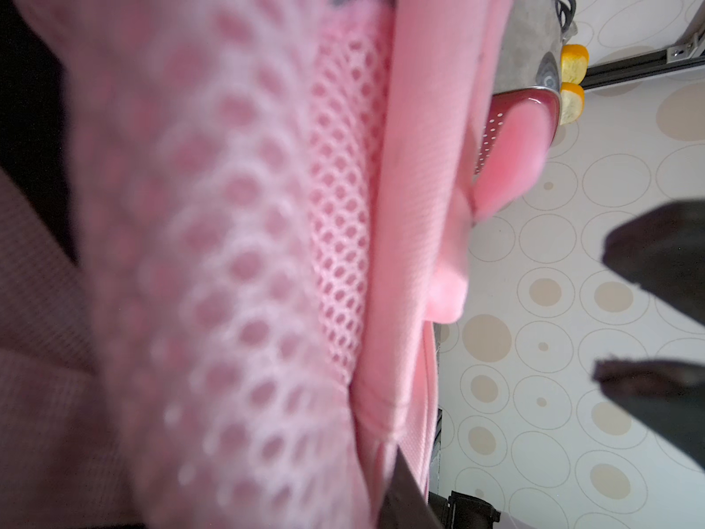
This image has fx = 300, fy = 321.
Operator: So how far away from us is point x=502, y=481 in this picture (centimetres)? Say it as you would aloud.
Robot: Seventy-one centimetres.
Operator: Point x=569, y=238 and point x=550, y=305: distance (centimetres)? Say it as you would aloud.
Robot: Fourteen centimetres.
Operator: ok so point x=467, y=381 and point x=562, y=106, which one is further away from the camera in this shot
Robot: Point x=467, y=381.
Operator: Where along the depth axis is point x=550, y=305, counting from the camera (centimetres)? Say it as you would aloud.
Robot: Seventy centimetres.
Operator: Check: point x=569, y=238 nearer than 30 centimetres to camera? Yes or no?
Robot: No.
